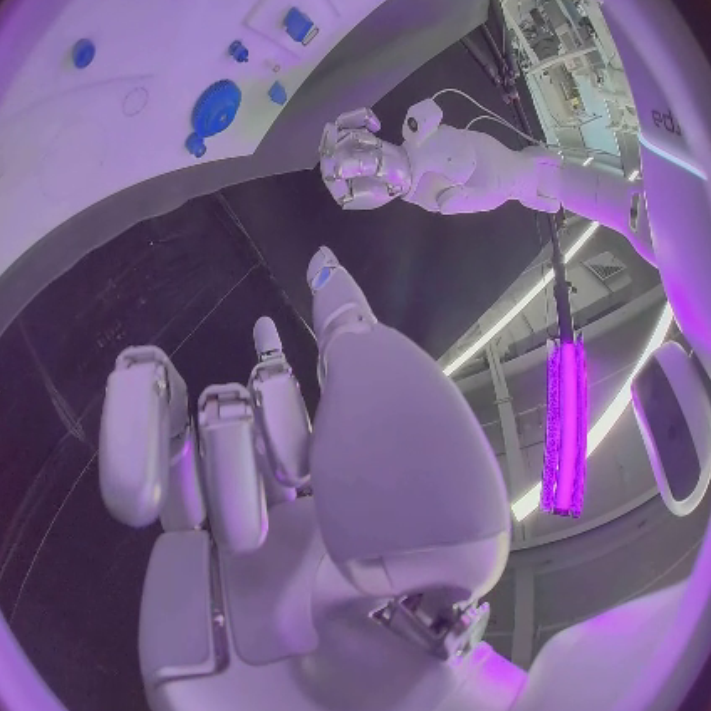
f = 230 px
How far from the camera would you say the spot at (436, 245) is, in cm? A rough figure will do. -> approximately 108 centimeters
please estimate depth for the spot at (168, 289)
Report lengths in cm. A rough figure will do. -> approximately 56 centimeters
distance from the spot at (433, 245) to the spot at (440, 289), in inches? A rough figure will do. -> approximately 8 inches
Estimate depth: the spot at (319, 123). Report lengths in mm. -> approximately 417 millimeters
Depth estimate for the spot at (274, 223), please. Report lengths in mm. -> approximately 904 millimeters
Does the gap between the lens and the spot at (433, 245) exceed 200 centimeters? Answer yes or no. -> no
